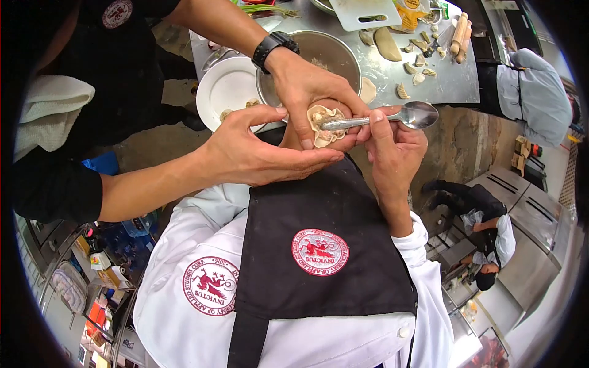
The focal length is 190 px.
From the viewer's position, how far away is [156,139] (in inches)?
43.31

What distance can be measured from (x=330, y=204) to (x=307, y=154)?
89mm

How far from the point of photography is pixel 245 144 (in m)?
0.19

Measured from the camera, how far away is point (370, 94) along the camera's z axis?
552mm

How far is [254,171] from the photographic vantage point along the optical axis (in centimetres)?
20.4

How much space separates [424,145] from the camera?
18.5 centimetres

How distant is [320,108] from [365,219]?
0.558 feet

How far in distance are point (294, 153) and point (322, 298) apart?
147mm

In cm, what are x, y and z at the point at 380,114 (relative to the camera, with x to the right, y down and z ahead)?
(8.6, -7.9, 18.8)

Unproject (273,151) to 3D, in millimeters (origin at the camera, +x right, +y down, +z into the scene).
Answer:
(-30, -34, 194)

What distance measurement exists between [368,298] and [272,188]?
17.8 centimetres

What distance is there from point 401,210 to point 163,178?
34.0cm

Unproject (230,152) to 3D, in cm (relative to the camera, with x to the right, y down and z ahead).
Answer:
(-8.2, -3.6, 19.9)

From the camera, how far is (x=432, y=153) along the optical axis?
1.75 m

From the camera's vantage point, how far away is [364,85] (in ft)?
1.76

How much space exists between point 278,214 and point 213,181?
0.10m

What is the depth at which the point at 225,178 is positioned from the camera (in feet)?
0.75

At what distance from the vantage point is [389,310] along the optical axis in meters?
0.13
